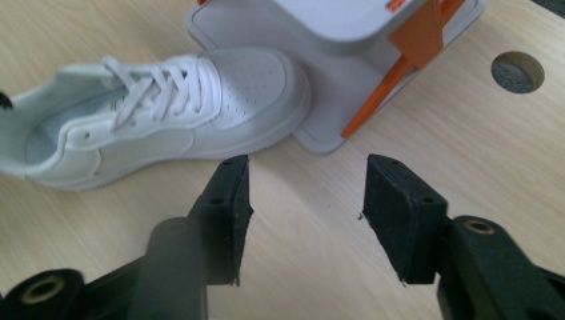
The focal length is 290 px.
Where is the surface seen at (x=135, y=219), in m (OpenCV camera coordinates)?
(-0.147, 0.060, 0.288)

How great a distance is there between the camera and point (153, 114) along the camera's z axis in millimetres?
245

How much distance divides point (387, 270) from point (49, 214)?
13.32 inches

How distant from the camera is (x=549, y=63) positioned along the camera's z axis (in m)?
0.298

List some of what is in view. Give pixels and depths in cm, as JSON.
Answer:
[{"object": "white rack", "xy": [319, 40], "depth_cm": 12.8}]

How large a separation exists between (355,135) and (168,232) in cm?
24.9

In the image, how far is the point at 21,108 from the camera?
0.250 meters

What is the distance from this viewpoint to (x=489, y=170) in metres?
0.271

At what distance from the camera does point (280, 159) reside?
0.957ft

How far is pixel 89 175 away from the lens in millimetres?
271

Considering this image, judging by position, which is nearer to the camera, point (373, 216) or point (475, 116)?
point (373, 216)

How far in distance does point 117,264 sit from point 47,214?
3.88 inches

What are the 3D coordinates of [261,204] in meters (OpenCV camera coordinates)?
(-0.019, 0.043, 0.281)

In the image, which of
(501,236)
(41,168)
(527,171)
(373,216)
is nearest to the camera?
(501,236)

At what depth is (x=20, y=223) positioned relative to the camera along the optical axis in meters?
0.298

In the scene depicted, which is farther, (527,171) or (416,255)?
(527,171)

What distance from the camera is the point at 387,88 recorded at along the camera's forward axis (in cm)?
24.0

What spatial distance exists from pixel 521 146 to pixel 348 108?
16.9cm
